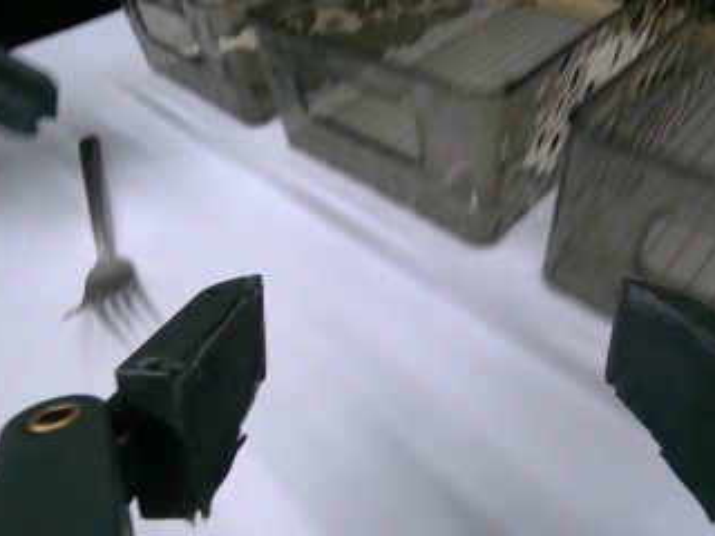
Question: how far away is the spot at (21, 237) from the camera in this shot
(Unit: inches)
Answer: 10.9 inches

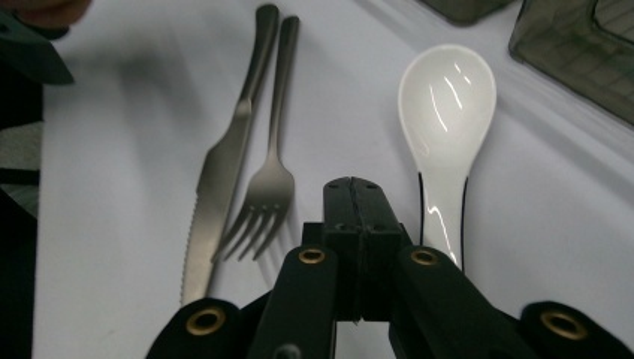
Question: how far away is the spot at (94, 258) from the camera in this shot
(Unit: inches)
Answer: 6.1 inches

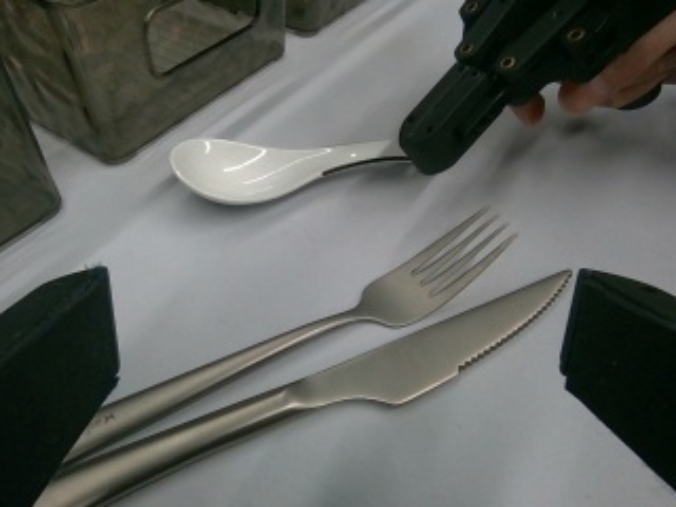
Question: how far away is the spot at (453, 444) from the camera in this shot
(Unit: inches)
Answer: 6.0 inches

